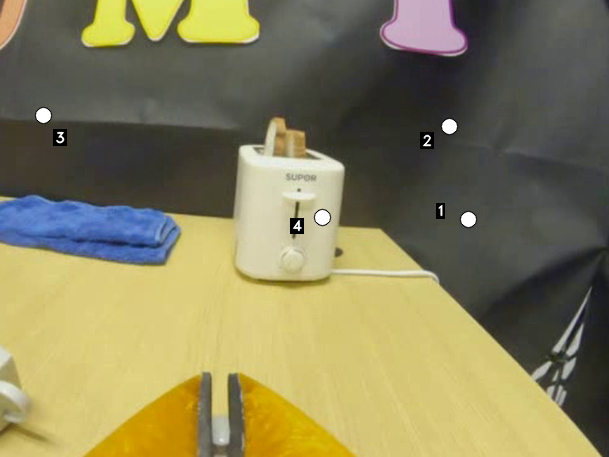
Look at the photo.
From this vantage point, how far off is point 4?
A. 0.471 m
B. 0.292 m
A
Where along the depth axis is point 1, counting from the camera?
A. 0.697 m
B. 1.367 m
A
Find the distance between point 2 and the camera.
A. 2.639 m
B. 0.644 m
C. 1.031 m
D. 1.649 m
B
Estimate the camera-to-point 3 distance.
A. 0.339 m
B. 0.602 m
B
